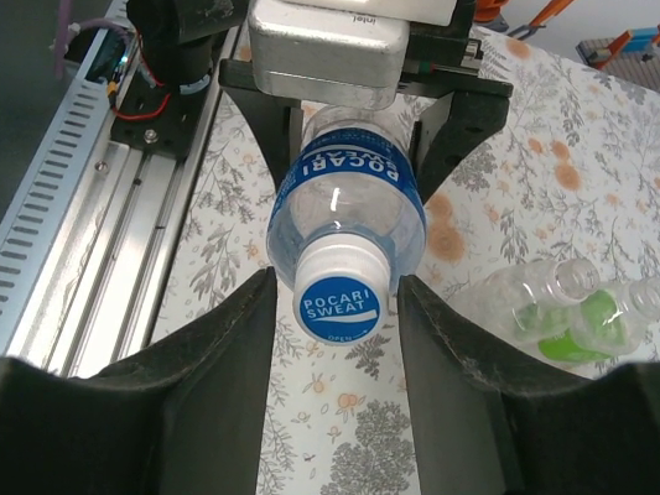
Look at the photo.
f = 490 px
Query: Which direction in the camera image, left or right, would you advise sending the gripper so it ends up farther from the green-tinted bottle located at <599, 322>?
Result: Left
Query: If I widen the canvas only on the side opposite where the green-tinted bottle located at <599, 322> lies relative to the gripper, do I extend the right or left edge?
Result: Left
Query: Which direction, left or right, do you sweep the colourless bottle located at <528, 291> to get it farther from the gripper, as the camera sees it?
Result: Right
